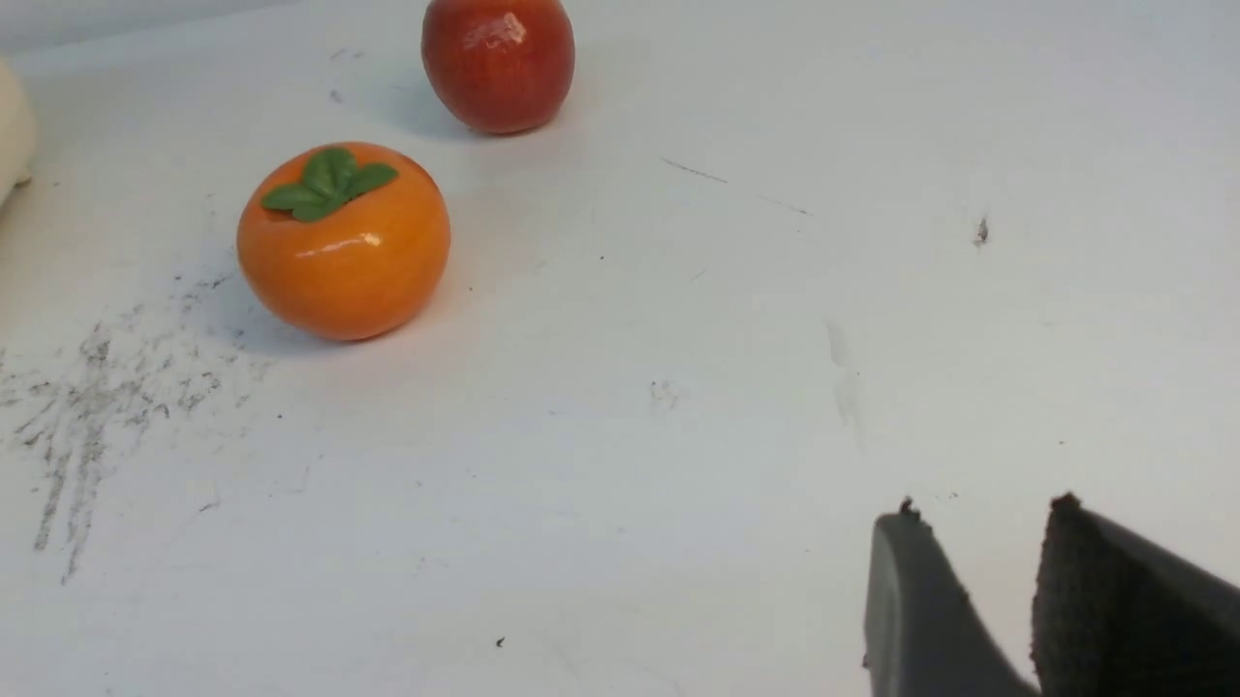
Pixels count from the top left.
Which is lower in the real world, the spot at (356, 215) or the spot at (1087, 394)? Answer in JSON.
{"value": "spot at (1087, 394)"}
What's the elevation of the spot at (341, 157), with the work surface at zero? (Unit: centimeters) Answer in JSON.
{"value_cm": 6.1}
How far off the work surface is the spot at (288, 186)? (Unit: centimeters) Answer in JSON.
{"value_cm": 5.8}
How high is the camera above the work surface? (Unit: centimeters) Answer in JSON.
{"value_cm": 22.4}
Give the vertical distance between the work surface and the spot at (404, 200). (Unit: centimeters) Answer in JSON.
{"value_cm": 5.3}
